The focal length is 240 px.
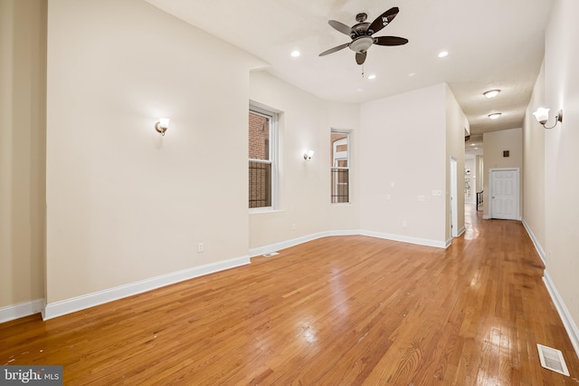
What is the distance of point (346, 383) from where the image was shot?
158cm

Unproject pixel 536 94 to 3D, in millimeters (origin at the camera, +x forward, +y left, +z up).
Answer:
(5180, -5368, 2137)

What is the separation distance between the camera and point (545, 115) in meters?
2.91

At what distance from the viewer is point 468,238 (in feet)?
19.9

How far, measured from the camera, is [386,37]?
2.90 meters

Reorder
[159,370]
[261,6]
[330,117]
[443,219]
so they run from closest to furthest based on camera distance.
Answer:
1. [159,370]
2. [261,6]
3. [443,219]
4. [330,117]

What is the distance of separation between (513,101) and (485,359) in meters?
7.24

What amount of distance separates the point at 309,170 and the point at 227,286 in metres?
3.39

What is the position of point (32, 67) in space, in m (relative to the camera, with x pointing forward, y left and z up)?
(2.43, 2.62, 1.28)

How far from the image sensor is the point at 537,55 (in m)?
4.04

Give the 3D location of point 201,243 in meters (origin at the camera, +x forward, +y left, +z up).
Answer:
(3.51, 1.30, -0.74)

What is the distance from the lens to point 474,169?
1548 cm

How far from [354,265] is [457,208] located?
13.5 ft

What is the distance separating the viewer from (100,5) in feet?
8.61

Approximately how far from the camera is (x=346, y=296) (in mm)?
2855

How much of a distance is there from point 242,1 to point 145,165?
232 cm

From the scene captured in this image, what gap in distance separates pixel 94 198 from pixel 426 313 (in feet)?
12.4

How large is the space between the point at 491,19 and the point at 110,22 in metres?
4.71

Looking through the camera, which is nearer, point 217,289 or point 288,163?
point 217,289

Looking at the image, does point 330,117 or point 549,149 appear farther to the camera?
point 330,117

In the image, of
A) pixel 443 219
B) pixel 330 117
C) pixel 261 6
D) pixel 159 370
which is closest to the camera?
pixel 159 370

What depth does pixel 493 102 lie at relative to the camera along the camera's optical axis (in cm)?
630

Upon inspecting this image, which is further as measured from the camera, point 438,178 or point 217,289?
point 438,178
